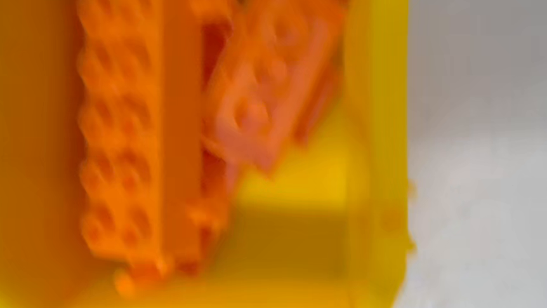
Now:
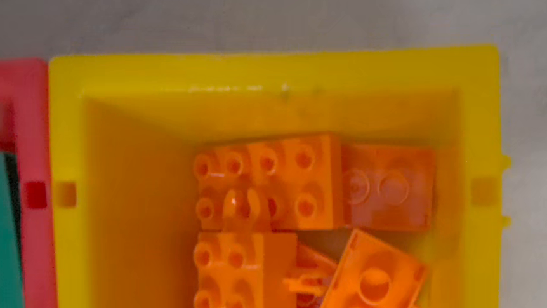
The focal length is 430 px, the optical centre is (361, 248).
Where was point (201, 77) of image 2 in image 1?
out of view
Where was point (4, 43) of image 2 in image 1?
out of view
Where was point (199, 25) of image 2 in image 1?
out of view
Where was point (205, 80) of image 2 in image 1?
out of view
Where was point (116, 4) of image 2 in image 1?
out of view
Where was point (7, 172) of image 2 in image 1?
out of view
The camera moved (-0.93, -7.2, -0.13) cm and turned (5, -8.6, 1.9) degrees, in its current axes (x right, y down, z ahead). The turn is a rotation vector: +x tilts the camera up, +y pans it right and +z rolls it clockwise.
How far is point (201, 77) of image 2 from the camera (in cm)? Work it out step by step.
In image 1: out of view, so can't triangulate
Depth by eye ≈ 11.1 cm
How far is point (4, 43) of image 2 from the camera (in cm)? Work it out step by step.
In image 1: out of view, so can't triangulate
Depth by eye ≈ 19.6 cm
